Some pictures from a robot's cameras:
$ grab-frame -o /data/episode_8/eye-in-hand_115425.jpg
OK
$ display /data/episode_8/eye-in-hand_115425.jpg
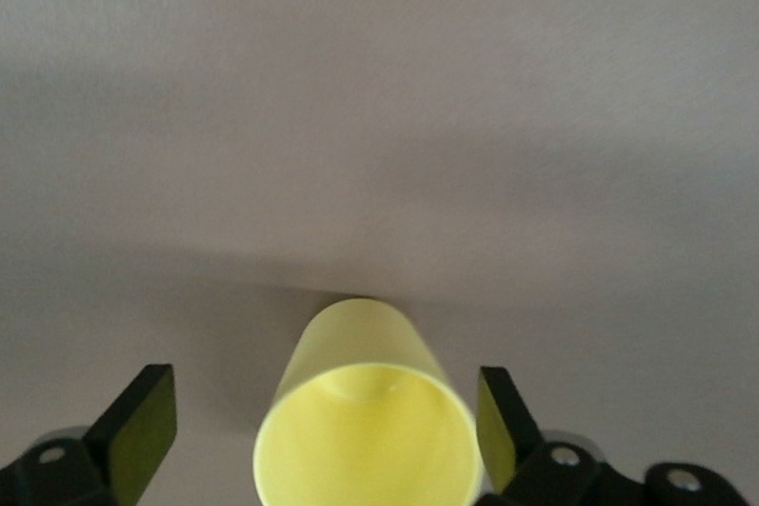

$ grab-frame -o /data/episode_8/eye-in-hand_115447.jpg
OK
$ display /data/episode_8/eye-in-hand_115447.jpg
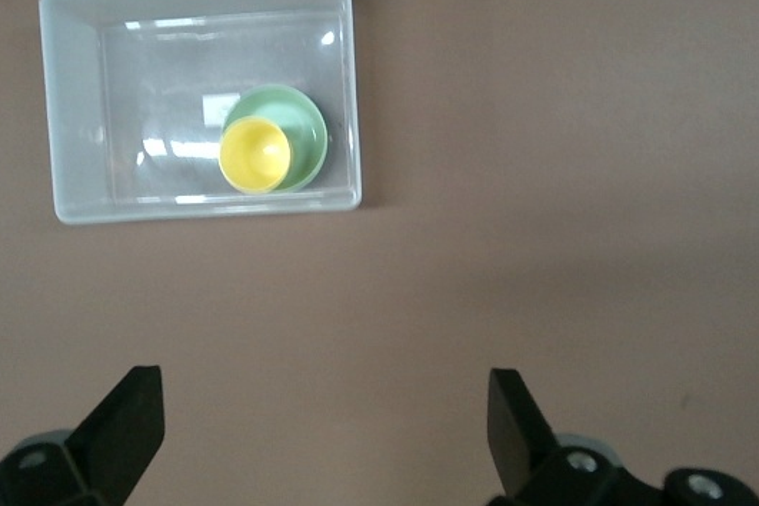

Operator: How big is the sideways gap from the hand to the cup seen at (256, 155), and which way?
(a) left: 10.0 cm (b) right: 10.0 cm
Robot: a
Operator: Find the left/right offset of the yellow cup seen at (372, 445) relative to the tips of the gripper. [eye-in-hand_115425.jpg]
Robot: Right: 1.5 cm
